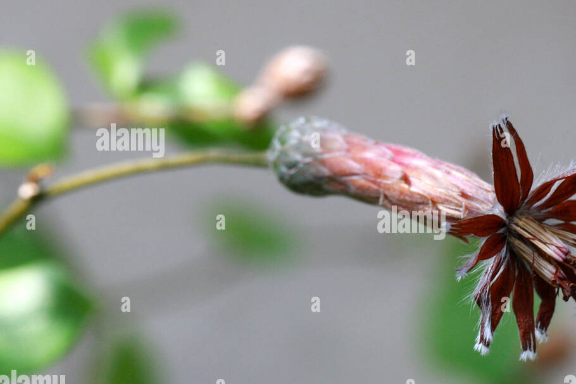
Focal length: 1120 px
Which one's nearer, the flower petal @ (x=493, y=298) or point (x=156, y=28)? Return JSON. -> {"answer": "flower petal @ (x=493, y=298)"}
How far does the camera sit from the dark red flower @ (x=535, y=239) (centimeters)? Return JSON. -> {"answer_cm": 10.8}
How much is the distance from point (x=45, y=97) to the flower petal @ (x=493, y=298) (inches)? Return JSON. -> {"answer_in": 2.3}
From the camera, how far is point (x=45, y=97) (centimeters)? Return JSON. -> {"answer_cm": 13.0}
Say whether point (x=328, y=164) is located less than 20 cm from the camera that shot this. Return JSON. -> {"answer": true}
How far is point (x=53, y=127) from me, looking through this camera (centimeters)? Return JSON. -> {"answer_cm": 13.0}
